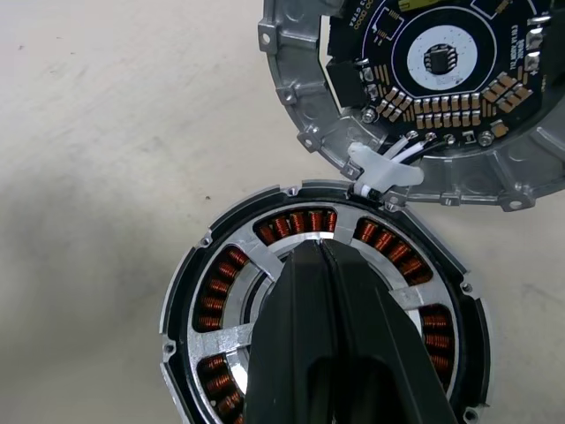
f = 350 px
Along the depth axis, the point at (58, 43) lies beyond the housing @ (190, 305) by 4.1 inches.
The point at (72, 150) lies at roughly 6.9 inches from the camera.
Measured point to point, the housing @ (190, 305) and the rotor @ (231, 338) are 0.7 inches apart.
Between the point at (458, 335) and the point at (72, 150), the distance is 7.3 inches.
The picture puts the rotor @ (231, 338) at a depth of 4.1 inches.
Comparing how far the point at (194, 369) and the point at (143, 127) are from the camera, the nearer is the point at (194, 369).
The straight-line distance between the point at (58, 43) and the point at (194, 369) is 8.6 inches.
